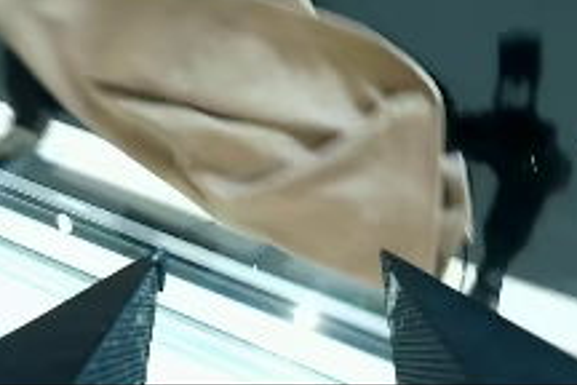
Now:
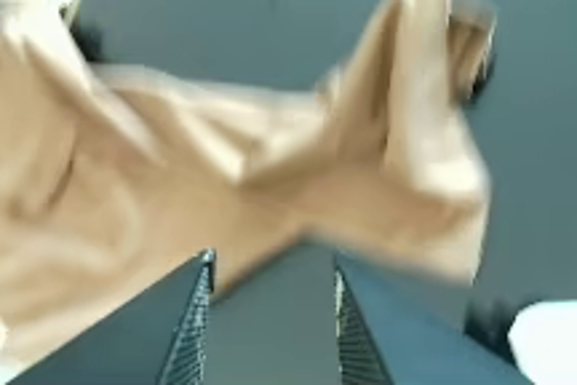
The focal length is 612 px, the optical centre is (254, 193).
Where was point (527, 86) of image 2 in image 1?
out of view
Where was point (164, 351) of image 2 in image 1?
on the gripper
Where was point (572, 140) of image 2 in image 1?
out of view
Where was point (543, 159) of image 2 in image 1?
out of view
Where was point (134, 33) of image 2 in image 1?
out of view
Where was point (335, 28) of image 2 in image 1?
out of view
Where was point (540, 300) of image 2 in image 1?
out of view
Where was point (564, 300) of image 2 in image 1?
out of view
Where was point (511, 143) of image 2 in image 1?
out of view
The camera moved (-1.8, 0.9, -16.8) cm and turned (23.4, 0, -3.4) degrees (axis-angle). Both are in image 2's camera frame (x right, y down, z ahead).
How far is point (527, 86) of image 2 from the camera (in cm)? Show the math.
Match in image 1: out of view, so can't triangulate
Depth ~ 50.8 cm
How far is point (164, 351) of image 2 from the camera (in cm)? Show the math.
Match in image 1: it moves with the camera, so can't triangulate
Depth ~ 12.0 cm
